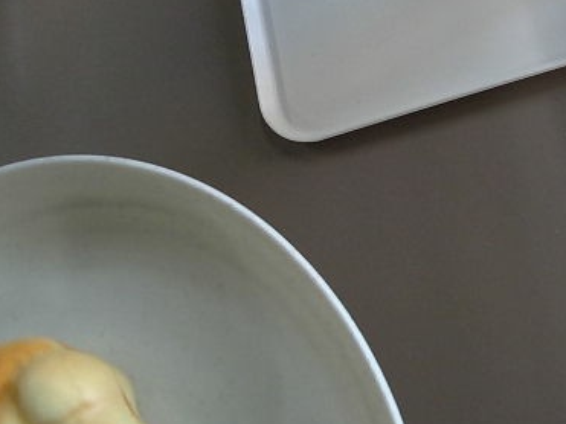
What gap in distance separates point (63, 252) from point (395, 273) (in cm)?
23.7

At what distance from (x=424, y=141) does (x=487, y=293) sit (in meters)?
0.098

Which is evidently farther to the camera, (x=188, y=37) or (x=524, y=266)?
(x=188, y=37)

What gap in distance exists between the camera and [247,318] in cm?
19.8

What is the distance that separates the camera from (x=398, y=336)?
41.1 centimetres

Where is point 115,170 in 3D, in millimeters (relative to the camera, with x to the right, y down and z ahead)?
(-46, -12, 199)

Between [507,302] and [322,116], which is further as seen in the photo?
[322,116]

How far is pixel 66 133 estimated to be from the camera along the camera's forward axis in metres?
0.530

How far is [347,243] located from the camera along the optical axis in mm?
432

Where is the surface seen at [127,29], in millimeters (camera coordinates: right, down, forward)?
(-112, -133, 522)

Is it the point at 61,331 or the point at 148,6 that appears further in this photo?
the point at 148,6

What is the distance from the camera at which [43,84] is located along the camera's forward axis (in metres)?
0.546

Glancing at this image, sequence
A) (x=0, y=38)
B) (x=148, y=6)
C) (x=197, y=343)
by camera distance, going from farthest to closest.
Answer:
(x=0, y=38), (x=148, y=6), (x=197, y=343)

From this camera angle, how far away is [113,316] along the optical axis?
0.218 metres

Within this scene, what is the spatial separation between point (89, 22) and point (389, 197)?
0.271 m

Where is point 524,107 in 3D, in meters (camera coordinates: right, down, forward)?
(0.141, -0.061, 0.399)

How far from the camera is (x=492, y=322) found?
0.391m

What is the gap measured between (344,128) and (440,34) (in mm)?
83

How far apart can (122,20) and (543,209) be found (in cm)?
32.9

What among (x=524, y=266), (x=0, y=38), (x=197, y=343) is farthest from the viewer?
(x=0, y=38)

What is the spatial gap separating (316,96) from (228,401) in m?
0.278

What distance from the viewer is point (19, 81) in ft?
1.824

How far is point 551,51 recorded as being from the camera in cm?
39.4
